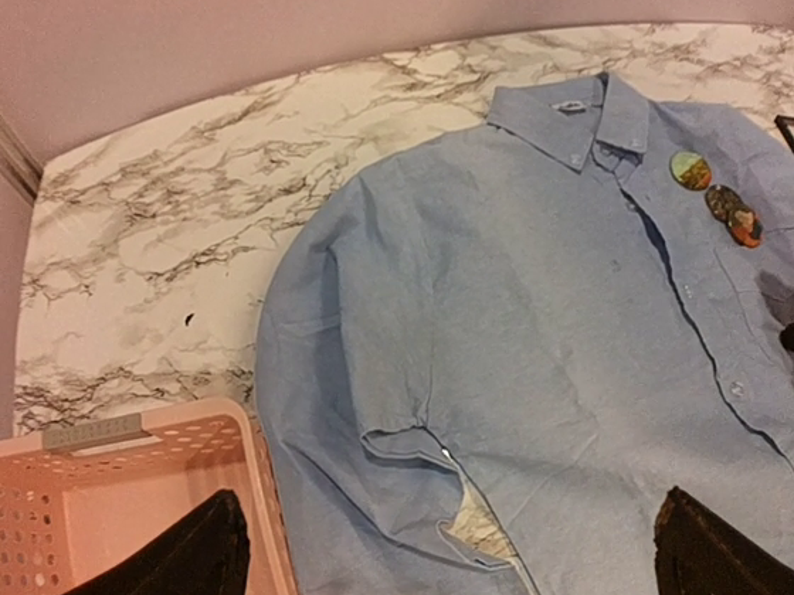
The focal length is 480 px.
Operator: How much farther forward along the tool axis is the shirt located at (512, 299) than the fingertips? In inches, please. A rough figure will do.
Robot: 10 inches.
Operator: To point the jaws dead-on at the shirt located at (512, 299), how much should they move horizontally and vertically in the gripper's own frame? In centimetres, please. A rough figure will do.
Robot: 4 centimetres right; 7 centimetres down.
